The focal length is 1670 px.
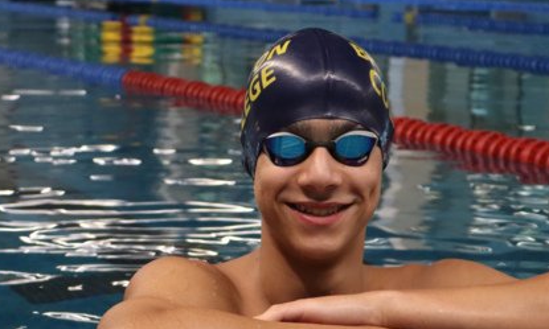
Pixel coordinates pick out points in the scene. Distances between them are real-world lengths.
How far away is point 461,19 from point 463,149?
10510 mm

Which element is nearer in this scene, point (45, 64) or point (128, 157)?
point (128, 157)

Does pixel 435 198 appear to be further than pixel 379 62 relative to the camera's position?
No

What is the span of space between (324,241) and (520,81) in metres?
9.29

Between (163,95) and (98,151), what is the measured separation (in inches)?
107

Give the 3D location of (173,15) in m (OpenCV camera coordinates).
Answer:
(-1.24, -1.84, 20.67)

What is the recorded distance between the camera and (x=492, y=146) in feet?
26.7

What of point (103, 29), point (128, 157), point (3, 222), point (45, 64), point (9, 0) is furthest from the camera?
point (9, 0)

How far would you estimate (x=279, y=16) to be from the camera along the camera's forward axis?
65.0ft

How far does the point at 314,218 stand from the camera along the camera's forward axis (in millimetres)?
2940

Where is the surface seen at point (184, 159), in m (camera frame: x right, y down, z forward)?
(-0.42, -0.02, 7.92)

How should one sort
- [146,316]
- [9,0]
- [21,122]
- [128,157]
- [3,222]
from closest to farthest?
[146,316] < [3,222] < [128,157] < [21,122] < [9,0]

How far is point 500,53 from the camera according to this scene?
1345cm

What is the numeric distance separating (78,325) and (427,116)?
5.23 metres

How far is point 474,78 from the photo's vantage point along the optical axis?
484 inches

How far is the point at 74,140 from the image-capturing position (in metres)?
8.60

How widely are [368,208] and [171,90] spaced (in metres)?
8.03

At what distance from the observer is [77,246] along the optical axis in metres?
5.79

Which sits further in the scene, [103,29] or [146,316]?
[103,29]

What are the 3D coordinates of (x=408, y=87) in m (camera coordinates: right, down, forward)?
(0.92, -0.53, 11.51)

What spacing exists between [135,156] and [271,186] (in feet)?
16.7

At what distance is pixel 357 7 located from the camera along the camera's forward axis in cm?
2180

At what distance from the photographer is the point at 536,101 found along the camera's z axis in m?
10.7
